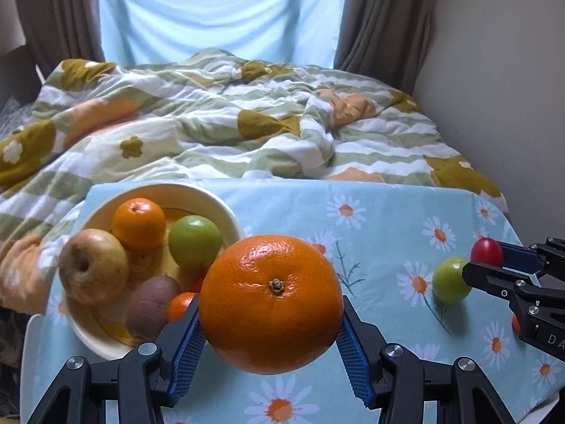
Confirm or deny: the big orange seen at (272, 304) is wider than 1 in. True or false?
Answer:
true
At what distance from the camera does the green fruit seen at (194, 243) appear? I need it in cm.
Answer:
About 22.0 cm.
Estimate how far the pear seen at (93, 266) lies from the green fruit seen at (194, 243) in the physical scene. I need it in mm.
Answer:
Somewhere around 95 mm.
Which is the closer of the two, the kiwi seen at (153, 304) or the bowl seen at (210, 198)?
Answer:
It's the kiwi.
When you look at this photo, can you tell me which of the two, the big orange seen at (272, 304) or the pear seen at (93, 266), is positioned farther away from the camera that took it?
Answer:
The pear.
